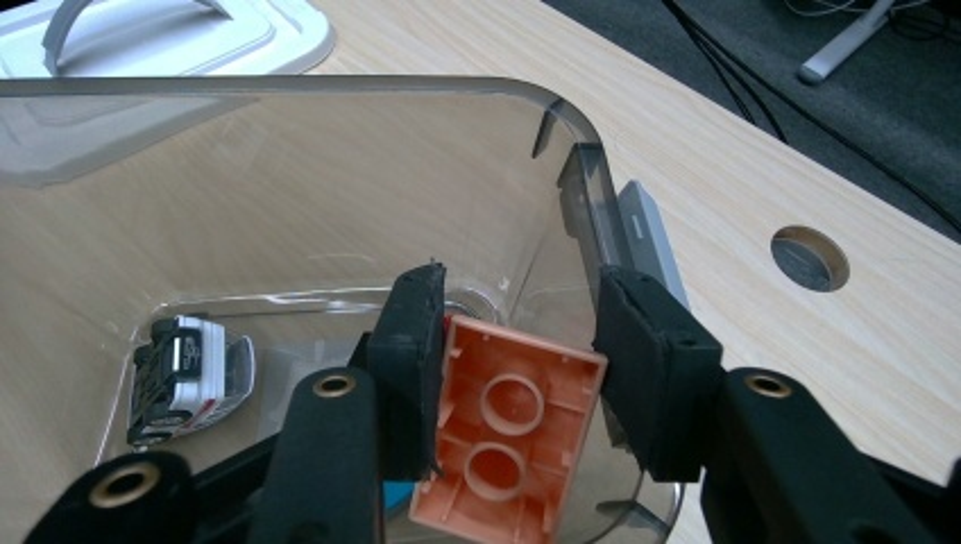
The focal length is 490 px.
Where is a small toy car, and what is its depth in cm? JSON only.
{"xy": [196, 361], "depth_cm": 19.9}
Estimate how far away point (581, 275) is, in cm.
16.6
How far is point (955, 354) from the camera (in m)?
0.285
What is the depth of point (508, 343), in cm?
9.4
